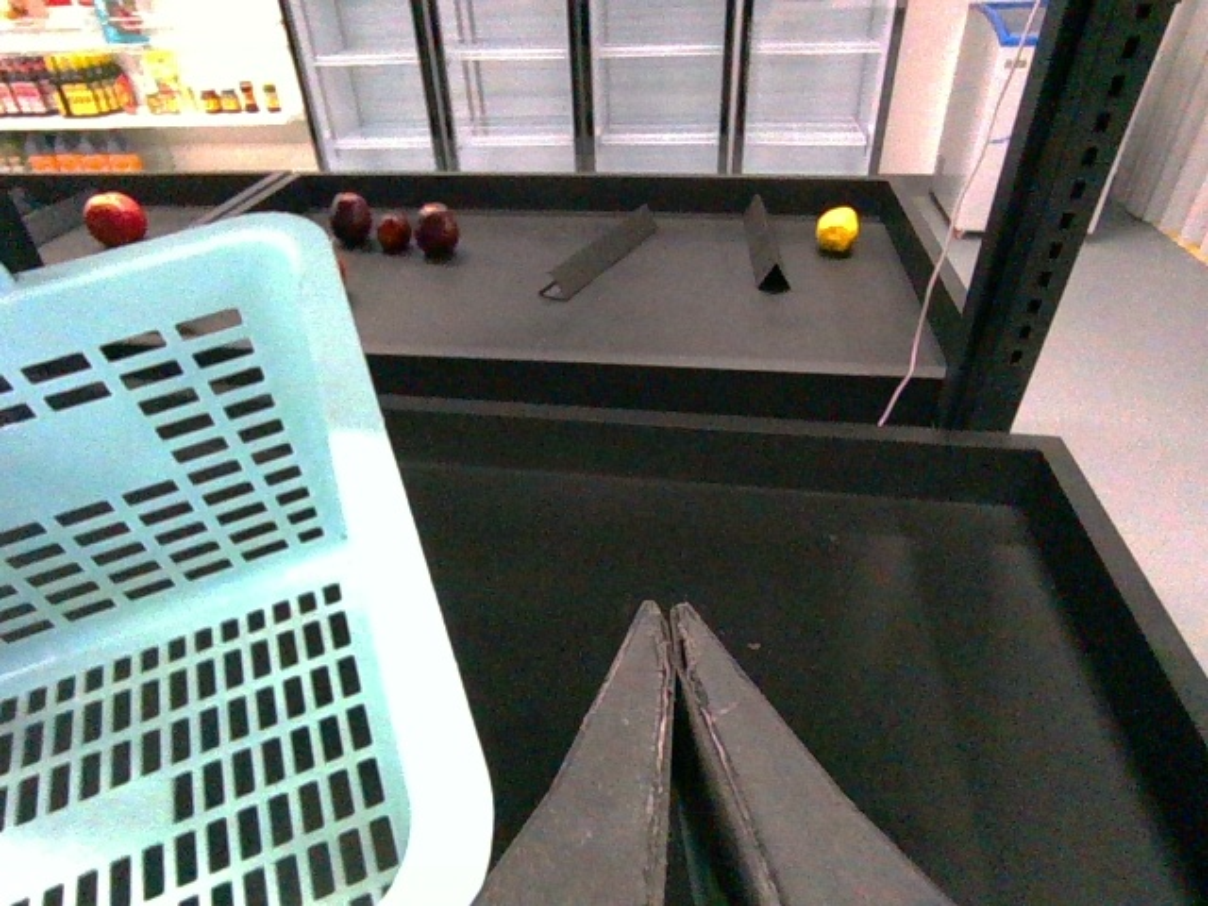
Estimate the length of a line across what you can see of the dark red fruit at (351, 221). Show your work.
True size ≈ 9.2 cm
Endpoints: (351, 193), (351, 246)
Apparent size = 246 - 193 = 53 px
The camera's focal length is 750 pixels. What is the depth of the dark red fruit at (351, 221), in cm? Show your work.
Distance = focal length × true size / apparent size = 750 × 9.2 / 53 = 130.2 cm
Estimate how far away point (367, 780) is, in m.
0.346
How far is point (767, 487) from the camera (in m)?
0.774
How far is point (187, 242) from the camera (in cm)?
29.7
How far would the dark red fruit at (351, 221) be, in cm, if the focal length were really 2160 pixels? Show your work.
Distance = focal length × true size / apparent size = 2160 × 9.2 / 53 = 374.9 cm
